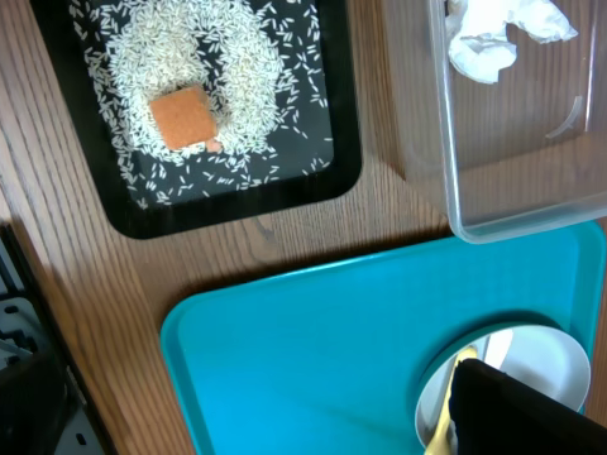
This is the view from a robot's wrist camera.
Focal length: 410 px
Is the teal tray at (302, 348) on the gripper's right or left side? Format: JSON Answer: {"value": "right"}
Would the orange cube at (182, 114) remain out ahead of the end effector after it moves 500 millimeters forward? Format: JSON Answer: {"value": false}
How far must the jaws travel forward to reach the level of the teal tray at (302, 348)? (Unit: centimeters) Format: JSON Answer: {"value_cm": 23.2}
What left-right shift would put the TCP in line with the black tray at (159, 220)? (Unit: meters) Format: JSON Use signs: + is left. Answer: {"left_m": 0.078}
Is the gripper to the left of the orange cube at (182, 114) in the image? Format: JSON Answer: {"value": false}
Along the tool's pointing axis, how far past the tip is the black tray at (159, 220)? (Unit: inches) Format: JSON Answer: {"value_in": 8.8}
